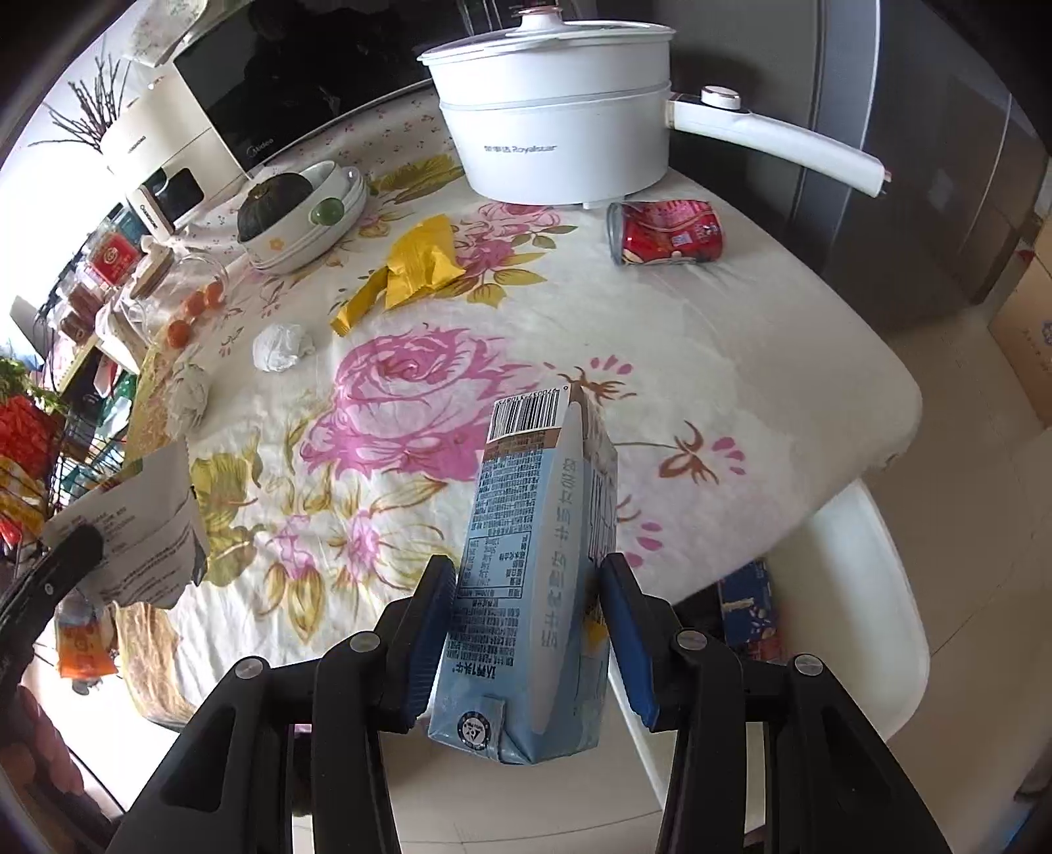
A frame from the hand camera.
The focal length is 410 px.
### Okay, so there's the yellow wrapper @ x=421, y=262. Is the blue milk carton @ x=520, y=692 farther from the camera than that, or closer?
closer

### To get the blue milk carton @ x=520, y=692 onto the yellow wrapper @ x=421, y=262, is the required image direction down or up?
up

### Is a gripper opening of 2 centimetres too small to fit around the blue milk carton @ x=520, y=692? Yes or no?
yes

